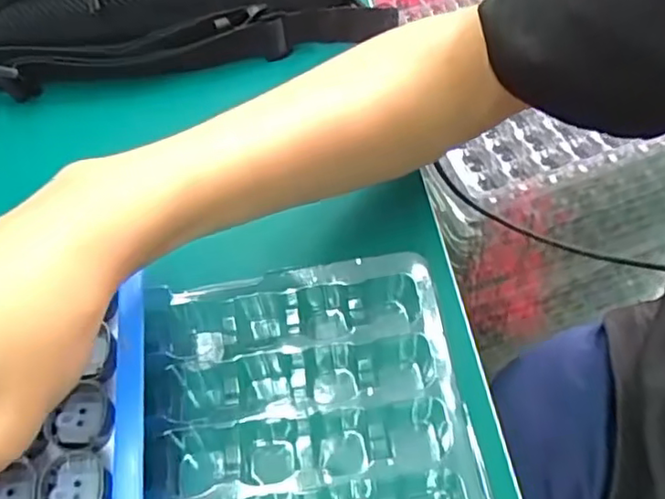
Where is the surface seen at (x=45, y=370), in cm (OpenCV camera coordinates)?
(-9.2, 3.9, 19.6)

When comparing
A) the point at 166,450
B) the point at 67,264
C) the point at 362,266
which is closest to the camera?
the point at 67,264

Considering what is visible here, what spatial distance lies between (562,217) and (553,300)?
0.195m

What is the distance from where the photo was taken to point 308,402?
0.271 m

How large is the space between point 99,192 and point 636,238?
2.062ft

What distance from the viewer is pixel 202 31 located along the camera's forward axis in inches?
16.34

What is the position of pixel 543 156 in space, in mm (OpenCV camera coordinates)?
(190, -84, 561)

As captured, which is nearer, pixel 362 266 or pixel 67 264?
pixel 67 264

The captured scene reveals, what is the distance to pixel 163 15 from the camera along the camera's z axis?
0.428 metres

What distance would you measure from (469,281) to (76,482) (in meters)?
0.474

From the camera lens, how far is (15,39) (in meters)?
0.429

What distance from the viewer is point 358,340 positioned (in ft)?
0.943

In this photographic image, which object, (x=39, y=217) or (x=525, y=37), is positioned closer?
(x=39, y=217)

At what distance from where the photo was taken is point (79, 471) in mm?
248

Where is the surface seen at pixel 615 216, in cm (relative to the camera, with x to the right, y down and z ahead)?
(28.5, -3.4, 62.7)

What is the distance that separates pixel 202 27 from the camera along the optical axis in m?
0.417

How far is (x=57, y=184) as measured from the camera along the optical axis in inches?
8.90

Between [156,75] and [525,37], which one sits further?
[156,75]

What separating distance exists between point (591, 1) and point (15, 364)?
254 mm

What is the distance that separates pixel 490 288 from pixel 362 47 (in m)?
0.421

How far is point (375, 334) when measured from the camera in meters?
0.289

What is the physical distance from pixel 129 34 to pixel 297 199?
24.3cm

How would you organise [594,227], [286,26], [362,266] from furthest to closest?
[594,227] > [286,26] > [362,266]
